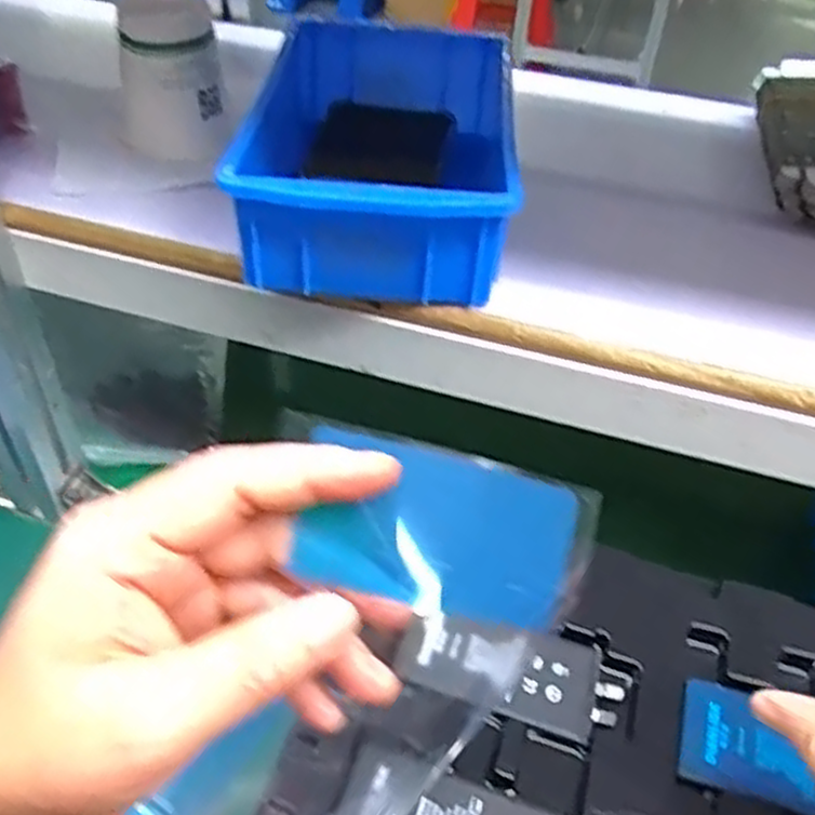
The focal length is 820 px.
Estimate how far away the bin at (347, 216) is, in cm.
44.2
